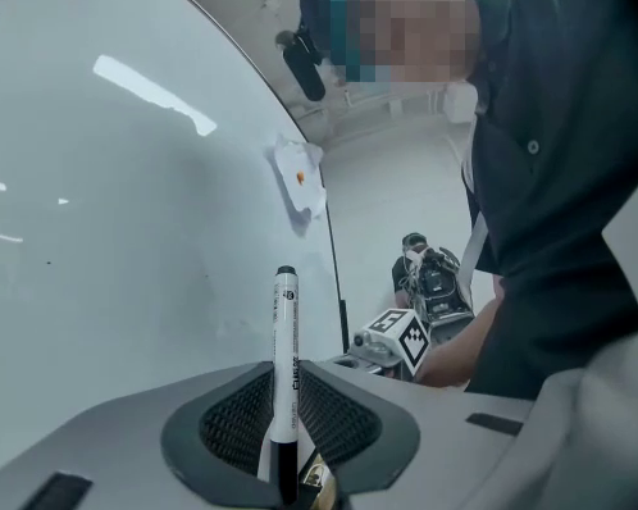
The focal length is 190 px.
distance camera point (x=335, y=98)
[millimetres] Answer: 1722 millimetres.
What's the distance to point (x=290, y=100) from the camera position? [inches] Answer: 64.8 inches.
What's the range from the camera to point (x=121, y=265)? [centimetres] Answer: 9.2 centimetres.
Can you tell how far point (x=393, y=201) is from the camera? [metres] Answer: 2.060 metres.
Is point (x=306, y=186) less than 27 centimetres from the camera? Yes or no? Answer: No.
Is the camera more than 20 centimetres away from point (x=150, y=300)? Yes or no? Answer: No.
